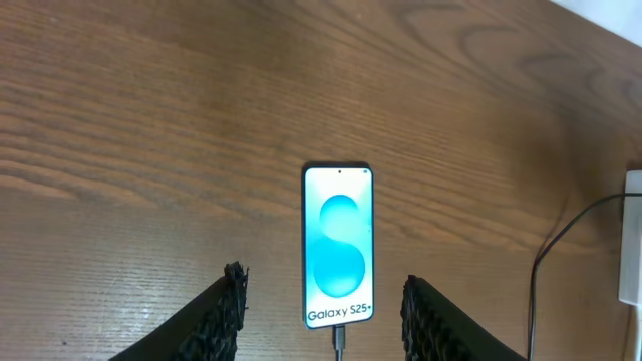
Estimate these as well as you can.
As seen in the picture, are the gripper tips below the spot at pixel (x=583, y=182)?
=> Yes
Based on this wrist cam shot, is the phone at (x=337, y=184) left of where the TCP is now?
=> No
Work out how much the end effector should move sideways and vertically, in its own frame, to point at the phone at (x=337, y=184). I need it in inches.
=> 0.6 right; 2.9 down
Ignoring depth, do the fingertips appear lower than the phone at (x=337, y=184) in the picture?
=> Yes
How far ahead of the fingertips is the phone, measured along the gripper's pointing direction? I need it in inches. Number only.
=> 8.7
